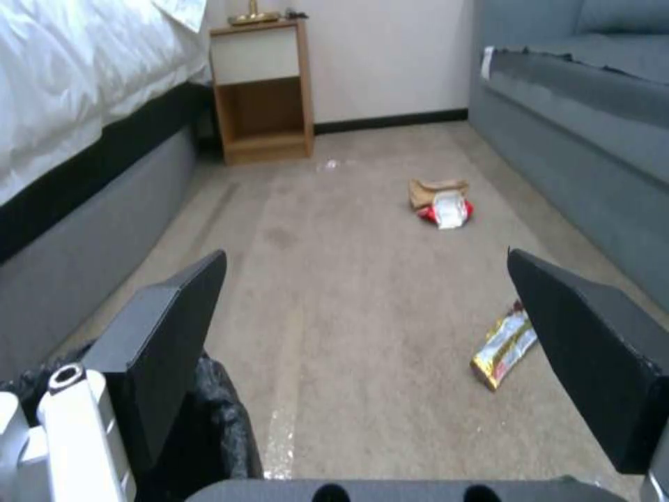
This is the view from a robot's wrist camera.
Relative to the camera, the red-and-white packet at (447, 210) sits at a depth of 99.7 cm.
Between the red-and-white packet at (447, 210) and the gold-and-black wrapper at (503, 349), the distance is 45.0 cm.
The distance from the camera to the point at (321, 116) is 185.1 cm.
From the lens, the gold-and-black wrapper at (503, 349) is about 60.7 cm away.
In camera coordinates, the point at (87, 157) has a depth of 81.5 cm.
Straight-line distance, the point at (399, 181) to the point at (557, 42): 62.5 cm.
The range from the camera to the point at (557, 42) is 113.8 cm.
